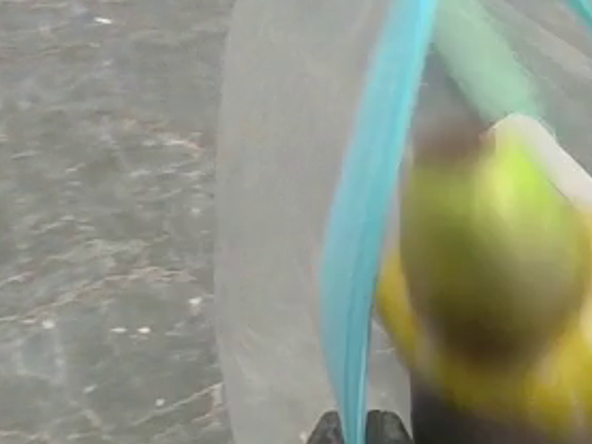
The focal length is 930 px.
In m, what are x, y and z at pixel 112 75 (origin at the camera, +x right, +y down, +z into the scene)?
(-0.085, -0.068, 0.454)

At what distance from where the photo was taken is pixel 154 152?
0.445 meters

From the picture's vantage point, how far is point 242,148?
0.454m

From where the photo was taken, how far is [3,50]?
17.68 inches

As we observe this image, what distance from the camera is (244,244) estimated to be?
1.432ft

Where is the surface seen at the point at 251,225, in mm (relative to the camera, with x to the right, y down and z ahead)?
(-20, 2, 440)

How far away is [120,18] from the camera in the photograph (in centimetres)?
46.6

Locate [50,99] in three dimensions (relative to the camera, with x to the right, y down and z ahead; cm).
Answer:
(-11.2, -5.5, 44.5)

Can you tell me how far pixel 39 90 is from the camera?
445 mm

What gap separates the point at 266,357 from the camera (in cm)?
42.0

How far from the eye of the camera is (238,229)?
439mm

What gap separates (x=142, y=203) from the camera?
1.428ft

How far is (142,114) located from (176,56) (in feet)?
0.117
